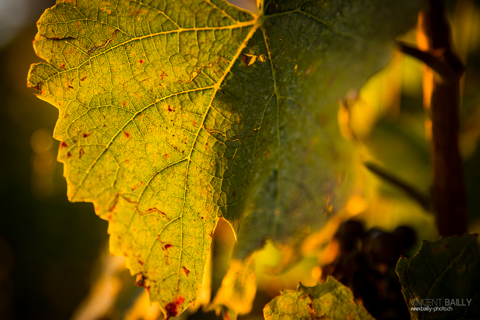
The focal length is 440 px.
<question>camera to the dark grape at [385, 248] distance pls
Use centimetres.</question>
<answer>17.2cm.</answer>
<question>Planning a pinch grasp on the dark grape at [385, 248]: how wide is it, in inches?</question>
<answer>0.5in.</answer>
